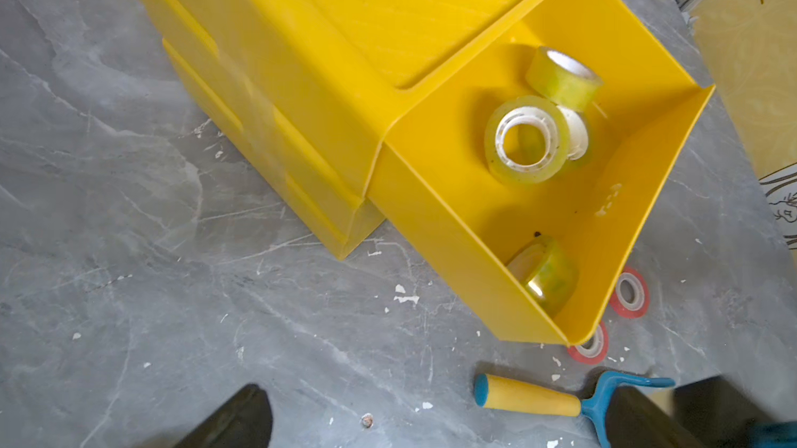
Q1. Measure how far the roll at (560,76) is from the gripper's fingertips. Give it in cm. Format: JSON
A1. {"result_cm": 19.5}

